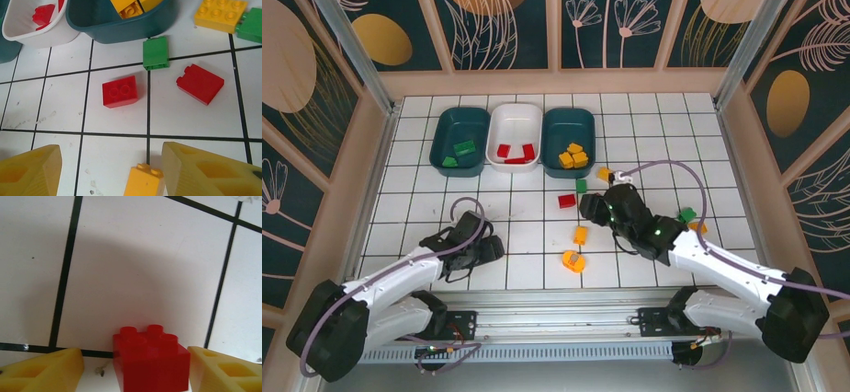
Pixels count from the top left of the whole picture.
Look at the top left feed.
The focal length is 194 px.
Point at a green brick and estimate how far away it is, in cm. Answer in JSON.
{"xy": [155, 53], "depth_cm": 25.2}
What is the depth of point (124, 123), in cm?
25.8
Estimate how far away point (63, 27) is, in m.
0.318
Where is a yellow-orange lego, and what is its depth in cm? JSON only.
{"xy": [144, 182], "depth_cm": 19.3}
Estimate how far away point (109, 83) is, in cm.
26.3
